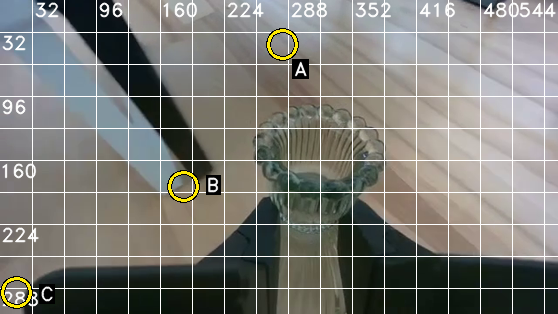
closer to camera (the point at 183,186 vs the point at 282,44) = The point at 183,186
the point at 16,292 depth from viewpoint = 7 inches
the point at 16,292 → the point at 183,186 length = 5 inches
